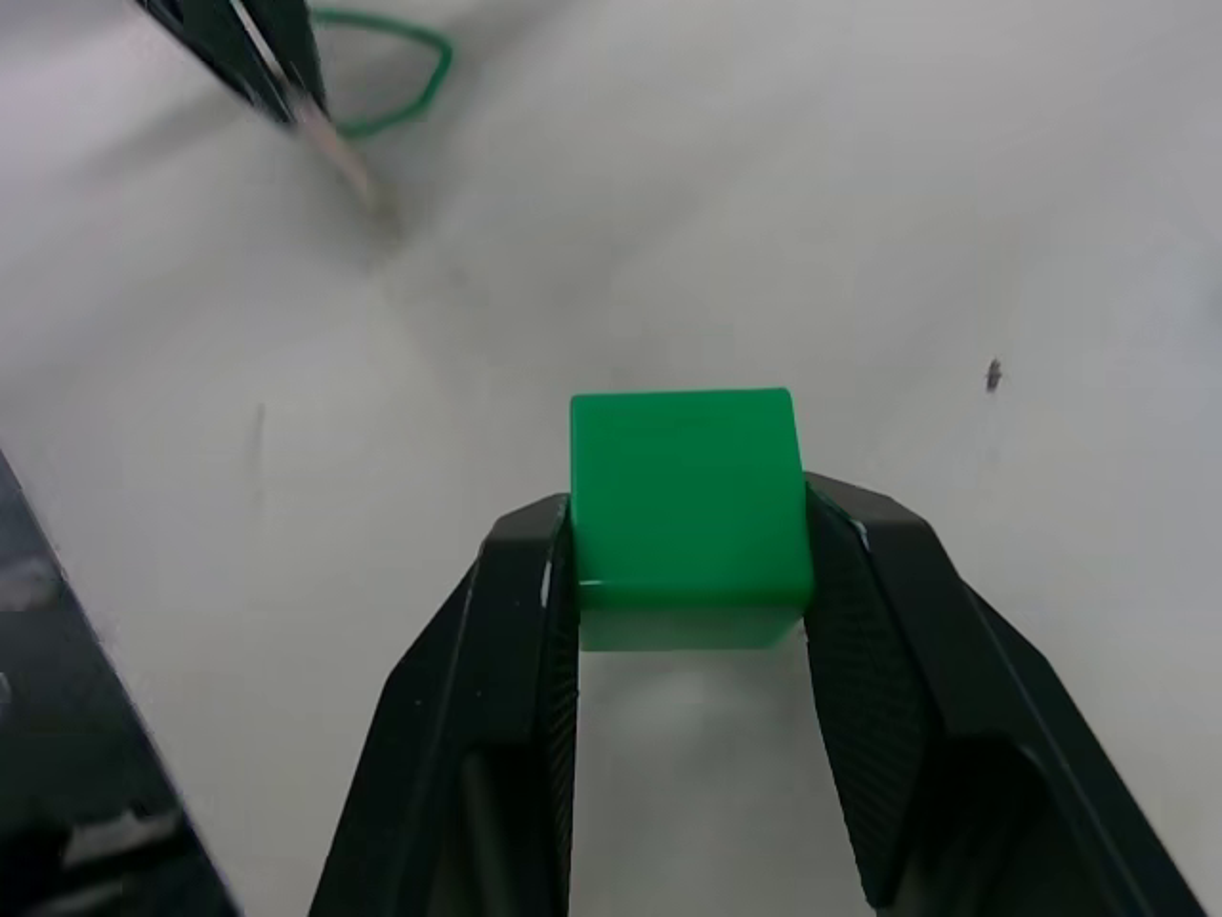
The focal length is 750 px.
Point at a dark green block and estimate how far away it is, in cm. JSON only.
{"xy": [686, 512], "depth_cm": 8.7}
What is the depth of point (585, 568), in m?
0.084
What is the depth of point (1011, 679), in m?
0.061
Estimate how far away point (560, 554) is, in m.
0.077
